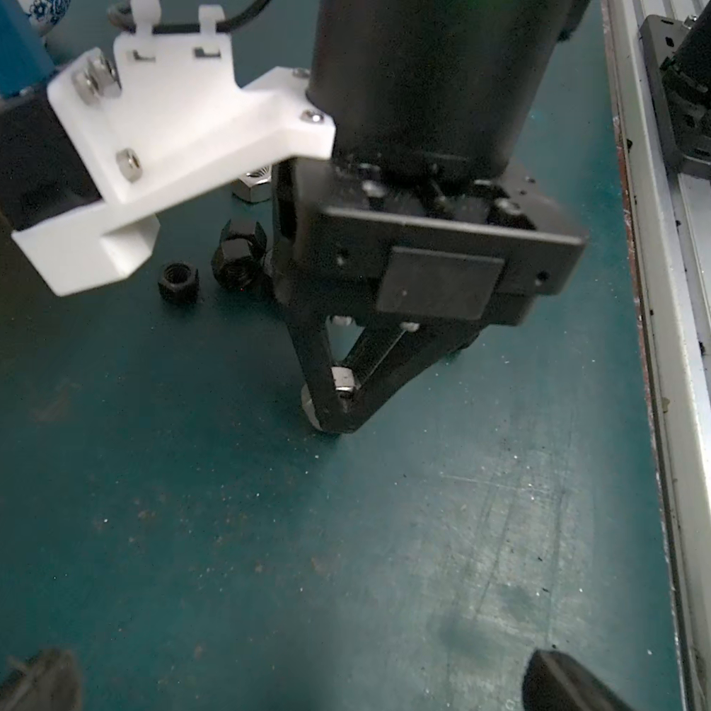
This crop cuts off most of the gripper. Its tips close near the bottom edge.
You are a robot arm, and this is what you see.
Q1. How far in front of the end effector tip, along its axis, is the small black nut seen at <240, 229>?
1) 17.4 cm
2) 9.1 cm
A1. 1) 17.4 cm

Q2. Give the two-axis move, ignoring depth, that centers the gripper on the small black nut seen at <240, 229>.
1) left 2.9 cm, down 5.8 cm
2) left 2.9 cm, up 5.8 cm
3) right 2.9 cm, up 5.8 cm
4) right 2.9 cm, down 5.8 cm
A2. 2) left 2.9 cm, up 5.8 cm

